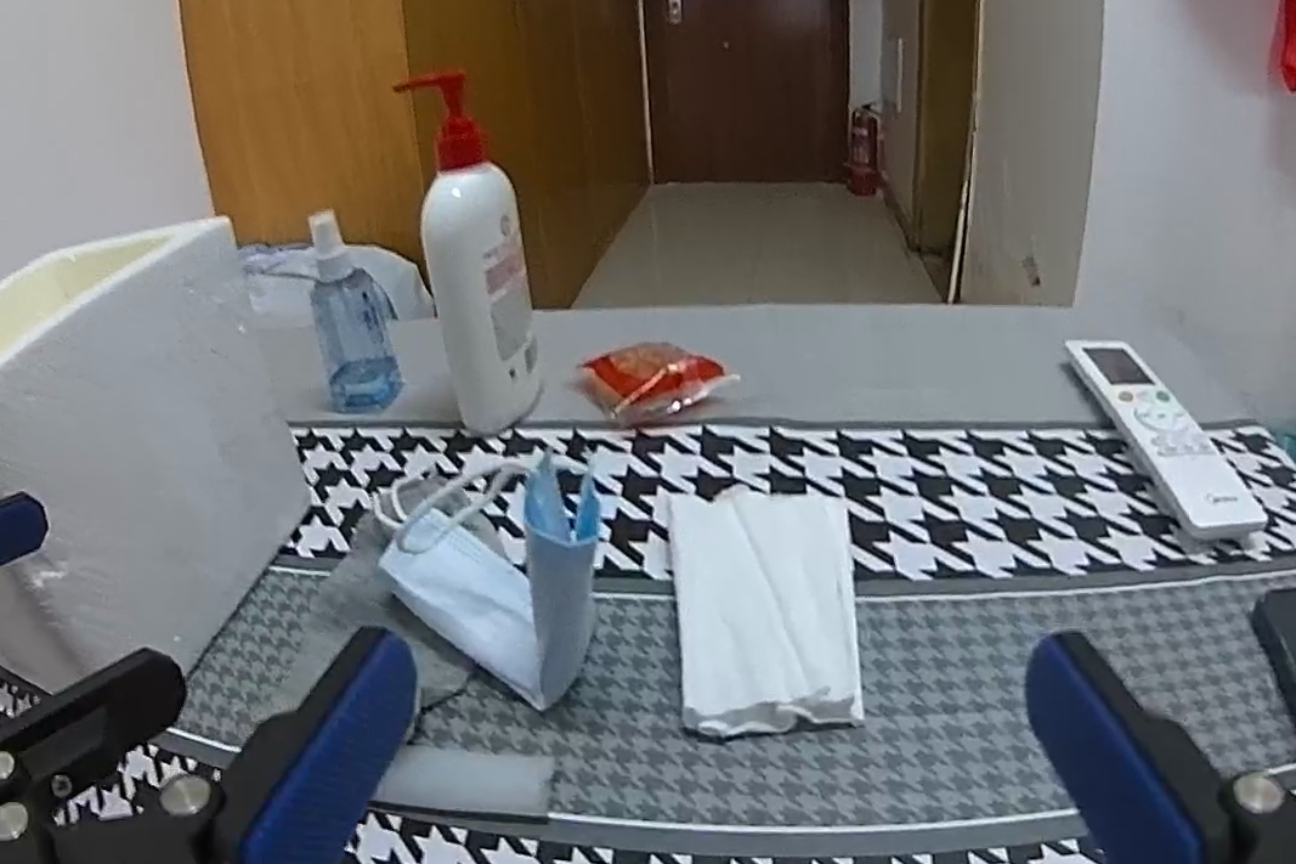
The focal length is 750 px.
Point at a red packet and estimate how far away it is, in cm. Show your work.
Location: (652, 379)
Endpoints: (588, 396), (722, 364)
Size in pixels = √((722 - 588)² + (396 - 364)²) = 138 px
Real size ≈ 8.0 cm
Depth = focal length × real size / size in pixels = 750 × 8.0 / 138 = 43.5 cm
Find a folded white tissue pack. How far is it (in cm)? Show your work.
Location: (768, 616)
Endpoints: (676, 618), (857, 601)
Size in pixels = √((857 - 676)² + (618 - 601)²) = 182 px
Real size ≈ 6.8 cm
Depth = focal length × real size / size in pixels = 750 × 6.8 / 182 = 28.0 cm
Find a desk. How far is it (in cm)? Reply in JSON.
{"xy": [841, 373], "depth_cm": 45.7}
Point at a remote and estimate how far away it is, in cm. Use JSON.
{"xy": [1162, 440], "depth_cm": 34.2}
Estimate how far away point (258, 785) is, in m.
0.067
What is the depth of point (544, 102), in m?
2.107
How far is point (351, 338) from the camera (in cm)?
42.3
